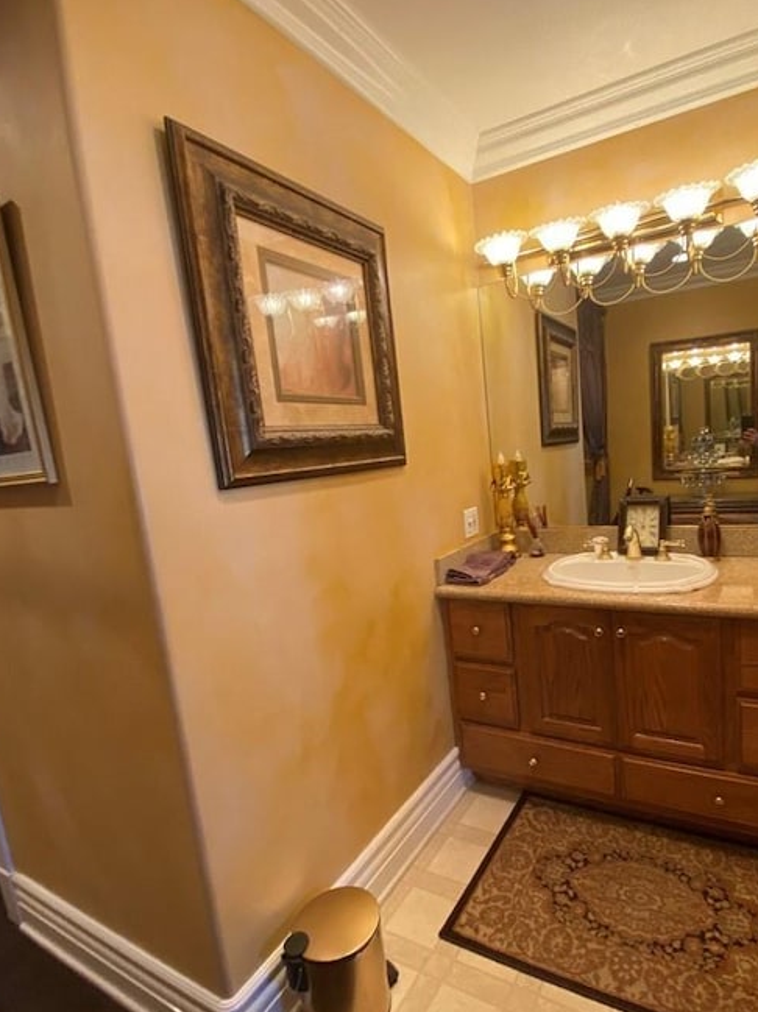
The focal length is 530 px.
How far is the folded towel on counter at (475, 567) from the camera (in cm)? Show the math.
Endpoints: (447, 567), (511, 566)
Real size ≈ 24.4 cm
Size in pixels = √((511 - 447)² + (567 - 566)²) = 64 px
Distance = focal length · real size / size in pixels = 530 · 24.4 / 64 = 202.1 cm
